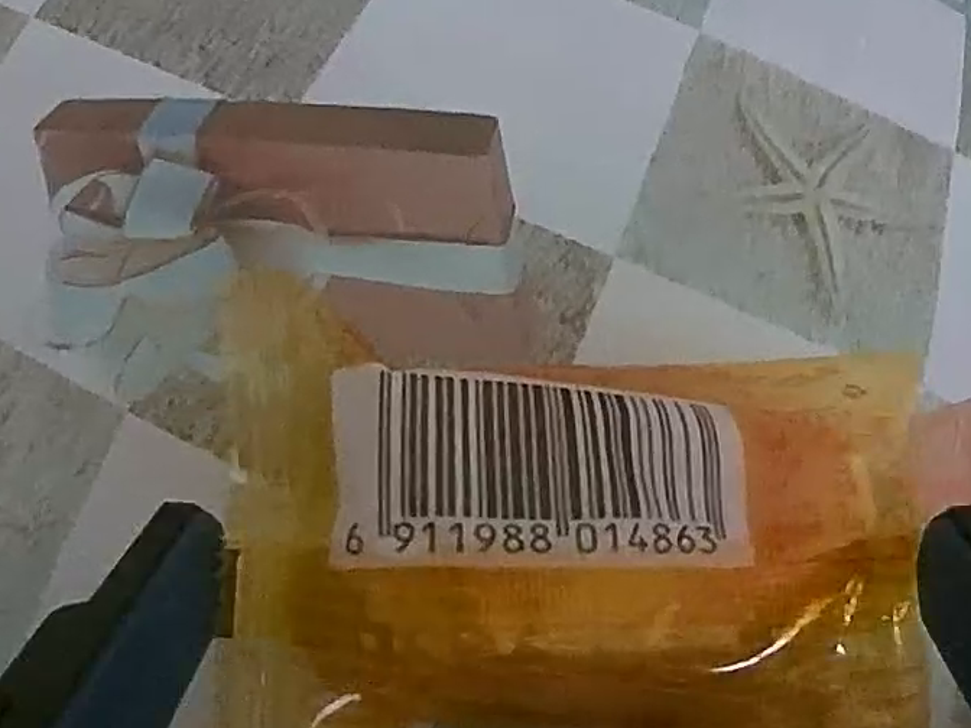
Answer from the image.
Would the barcode have to shift right in the image to move horizontally toward the translucent orange plastic snack packet at 679,555?
a: yes
b: no
=> a
Looking at a see-through print of this image from behind, is the translucent orange plastic snack packet at 679,555 to the right or left of the barcode?
a: left
b: right
=> a
